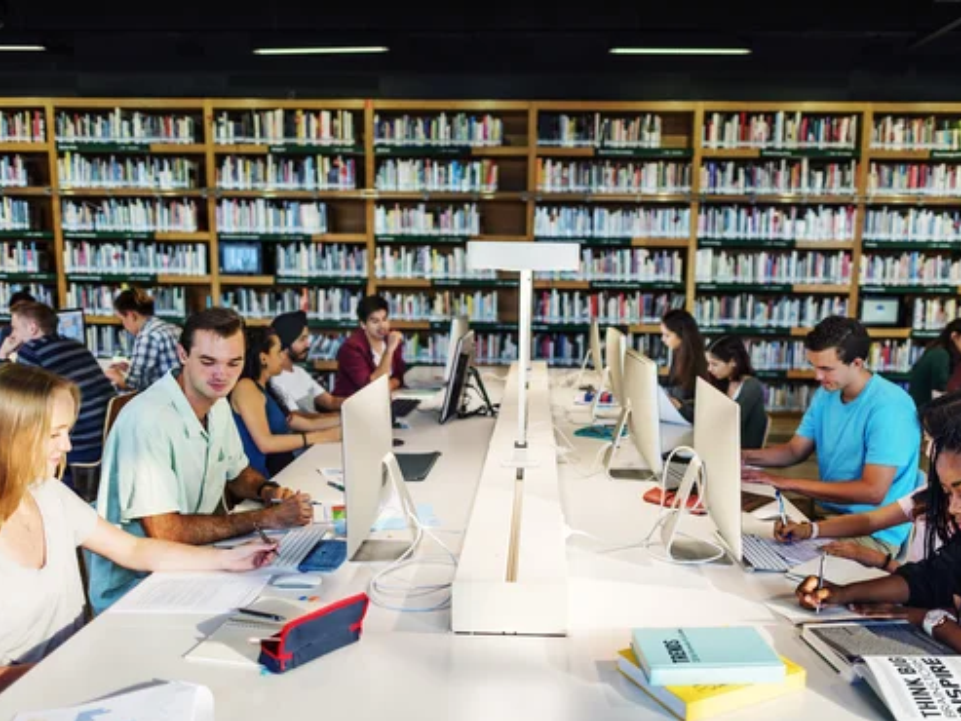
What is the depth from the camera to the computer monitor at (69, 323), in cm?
563.7
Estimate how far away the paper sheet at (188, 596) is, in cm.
198.1
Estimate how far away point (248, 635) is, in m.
1.727
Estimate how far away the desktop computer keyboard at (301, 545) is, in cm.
231.3
